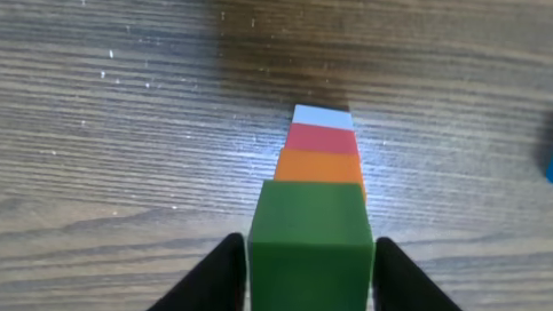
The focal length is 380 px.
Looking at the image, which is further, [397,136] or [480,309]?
[480,309]

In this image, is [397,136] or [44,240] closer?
[397,136]

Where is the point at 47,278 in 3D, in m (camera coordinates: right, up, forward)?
(-0.132, -0.071, 0.230)

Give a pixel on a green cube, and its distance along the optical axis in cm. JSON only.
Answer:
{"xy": [310, 257], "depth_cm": 8.1}

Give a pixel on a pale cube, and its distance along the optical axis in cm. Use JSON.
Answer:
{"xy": [322, 116], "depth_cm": 16.2}

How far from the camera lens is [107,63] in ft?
0.571

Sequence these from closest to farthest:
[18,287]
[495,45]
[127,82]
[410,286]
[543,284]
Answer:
1. [410,286]
2. [495,45]
3. [127,82]
4. [543,284]
5. [18,287]

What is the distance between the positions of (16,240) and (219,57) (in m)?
0.158

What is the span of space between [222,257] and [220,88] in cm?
10.4

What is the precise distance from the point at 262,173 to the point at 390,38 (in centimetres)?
8.8

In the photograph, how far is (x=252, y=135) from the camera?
0.181 metres

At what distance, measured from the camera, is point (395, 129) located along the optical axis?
0.172m

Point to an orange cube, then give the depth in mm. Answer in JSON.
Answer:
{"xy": [322, 167], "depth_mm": 115}

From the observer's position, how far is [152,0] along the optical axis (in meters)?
0.161

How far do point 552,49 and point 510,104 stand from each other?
1.11 inches

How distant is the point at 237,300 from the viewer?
0.080 metres

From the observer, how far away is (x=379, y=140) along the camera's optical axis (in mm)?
175

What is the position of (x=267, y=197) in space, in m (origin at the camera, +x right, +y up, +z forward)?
(-0.002, -0.011, 0.096)

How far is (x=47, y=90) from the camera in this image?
0.182m

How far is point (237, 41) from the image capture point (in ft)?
0.537
